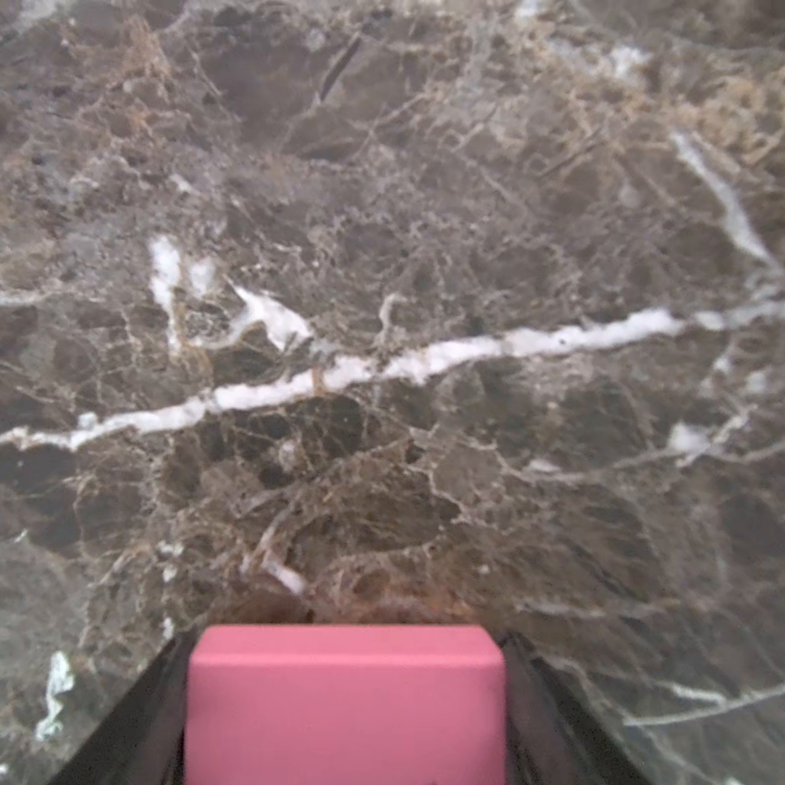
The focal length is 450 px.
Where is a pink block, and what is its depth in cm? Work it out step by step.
Pixel: (329, 715)
Edge pixels: (187, 714), (504, 714)
Span in pixels = 504 - 187 = 317 px
True span ~ 5.8 cm
Distance from the camera = focal length * true span / span in pixels = 450 * 5.8 / 317 = 8.2 cm
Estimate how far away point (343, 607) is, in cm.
10.2
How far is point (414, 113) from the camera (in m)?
0.108
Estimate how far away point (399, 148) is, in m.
0.108
